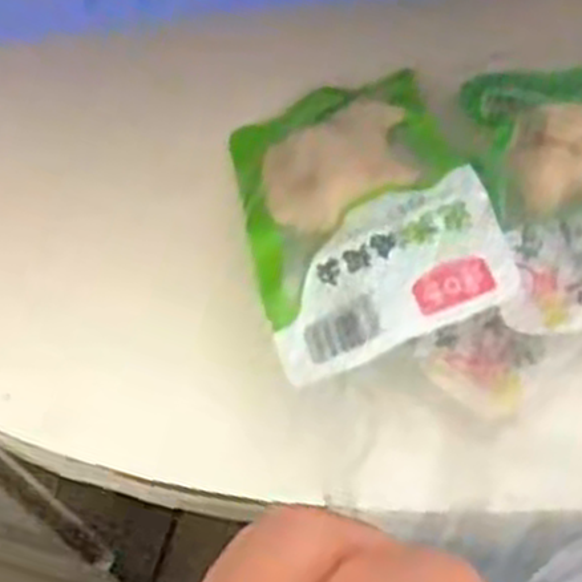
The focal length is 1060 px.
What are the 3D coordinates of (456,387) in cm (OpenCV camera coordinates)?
(5.6, 3.3, 36.1)

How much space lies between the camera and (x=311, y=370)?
341 millimetres

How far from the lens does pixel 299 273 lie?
1.170 feet

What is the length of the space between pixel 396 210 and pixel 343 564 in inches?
5.82

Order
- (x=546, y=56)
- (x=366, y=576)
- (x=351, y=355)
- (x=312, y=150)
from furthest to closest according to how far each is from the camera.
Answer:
(x=546, y=56)
(x=312, y=150)
(x=351, y=355)
(x=366, y=576)

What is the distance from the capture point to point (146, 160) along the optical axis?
0.513 meters

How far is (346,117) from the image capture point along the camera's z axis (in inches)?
15.94

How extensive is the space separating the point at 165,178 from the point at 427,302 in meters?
0.208

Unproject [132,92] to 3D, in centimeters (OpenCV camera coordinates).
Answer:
(-7.7, -9.7, 52.0)

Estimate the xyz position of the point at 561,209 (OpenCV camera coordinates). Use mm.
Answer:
(96, -29, 371)

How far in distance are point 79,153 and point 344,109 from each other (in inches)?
6.22

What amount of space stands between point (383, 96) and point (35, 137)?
18.5 cm

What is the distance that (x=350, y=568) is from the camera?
23.2cm

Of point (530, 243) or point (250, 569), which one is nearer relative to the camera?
point (250, 569)

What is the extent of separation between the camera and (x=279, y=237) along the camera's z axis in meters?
0.372

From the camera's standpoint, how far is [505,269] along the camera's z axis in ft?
1.119

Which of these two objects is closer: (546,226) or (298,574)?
(298,574)

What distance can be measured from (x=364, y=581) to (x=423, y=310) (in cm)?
12.6

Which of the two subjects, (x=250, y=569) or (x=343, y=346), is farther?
(x=343, y=346)

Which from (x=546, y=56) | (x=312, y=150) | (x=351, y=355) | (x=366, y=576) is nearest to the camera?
(x=366, y=576)

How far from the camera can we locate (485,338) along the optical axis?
0.370m

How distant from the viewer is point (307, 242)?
0.362 metres

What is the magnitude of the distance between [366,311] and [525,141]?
9.8cm
